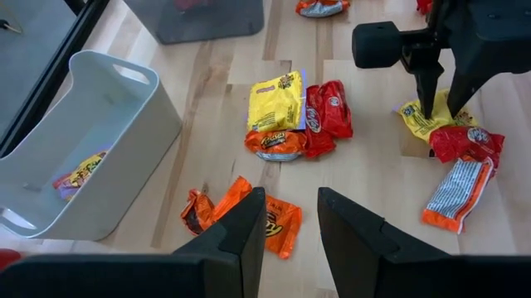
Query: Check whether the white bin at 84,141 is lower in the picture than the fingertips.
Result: No.
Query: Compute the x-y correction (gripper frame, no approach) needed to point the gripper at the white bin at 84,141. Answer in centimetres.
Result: It's 25.8 cm left and 5.4 cm down in the gripper's frame.
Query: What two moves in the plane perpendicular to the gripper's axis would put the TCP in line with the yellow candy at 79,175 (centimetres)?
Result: It's 23.4 cm left and 7.9 cm down.
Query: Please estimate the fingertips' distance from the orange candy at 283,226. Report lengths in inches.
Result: Around 6.5 in to the orange candy at 283,226.
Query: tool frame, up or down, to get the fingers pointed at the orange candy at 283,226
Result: The gripper should go down.
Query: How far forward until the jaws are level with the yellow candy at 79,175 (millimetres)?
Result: 190 mm in the pointing direction.
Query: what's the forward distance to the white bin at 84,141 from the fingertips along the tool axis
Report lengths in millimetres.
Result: It's 244 mm.
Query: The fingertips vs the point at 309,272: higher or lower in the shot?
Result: The fingertips are higher in the shot.
